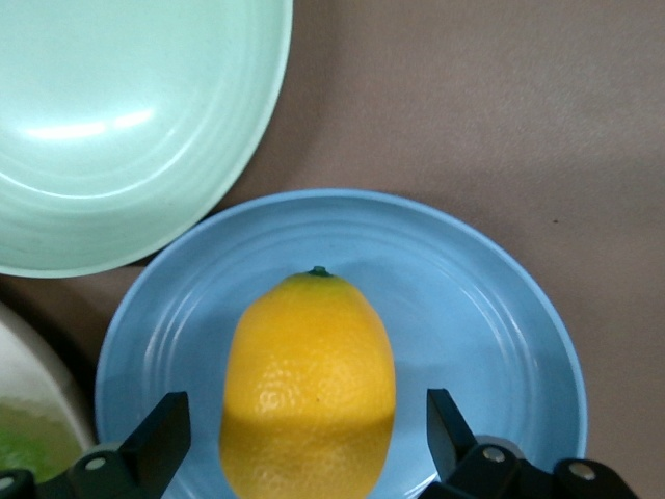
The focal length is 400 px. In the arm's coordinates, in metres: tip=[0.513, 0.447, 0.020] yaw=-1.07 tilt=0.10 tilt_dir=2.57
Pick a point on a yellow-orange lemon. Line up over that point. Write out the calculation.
Yellow-orange lemon: at (310, 375)
Spot straight below the gripper: (308, 397)
Gap right in the image ≈ 0.006 m
Gap up in the image ≈ 0.026 m
Image right, in the arm's axes = (cos(yaw), sin(yaw)) = (cos(-1.07), sin(-1.07)) = (0.480, -0.877)
Image up, in the arm's axes = (-sin(yaw), cos(yaw)) = (0.877, 0.480)
Move = gap right * image right + gap up * image up = 0.006 * (0.480, -0.877) + 0.026 * (0.877, 0.480) = (0.026, 0.007) m
Target = tip + move = (0.513, 0.447) + (0.026, 0.007) = (0.539, 0.454) m
Distance to move = sqrt(0.026^2 + 0.007^2) = 0.027 m
Lined up before the move (within 0.02 m)? 0.027 >= 0.02, so no
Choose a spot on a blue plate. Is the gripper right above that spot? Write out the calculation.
Blue plate: at (488, 313)
Spot straight below the gripper: (308, 397)
Gap right in the image ≈ 0.074 m
Gap up in the image ≈ 0.033 m
Image right, in the arm's axes = (cos(yaw), sin(yaw)) = (cos(-1.07), sin(-1.07)) = (0.480, -0.877)
Image up, in the arm's axes = (-sin(yaw), cos(yaw)) = (0.877, 0.480)
Move = gap right * image right + gap up * image up = 0.074 * (0.480, -0.877) + 0.033 * (0.877, 0.480) = (0.064, -0.049) m
Target = tip + move = (0.513, 0.447) + (0.064, -0.049) = (0.577, 0.398) m
Distance to move = sqrt(0.064^2 + (-0.049)^2) = 0.081 m
Lined up (within 0.02 m)? 0.081 >= 0.02, so no
